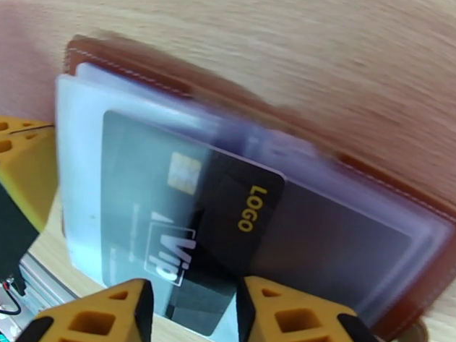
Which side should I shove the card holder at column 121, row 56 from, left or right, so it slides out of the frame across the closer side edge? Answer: Right.
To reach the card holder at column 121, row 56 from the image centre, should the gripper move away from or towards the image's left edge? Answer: Towards.
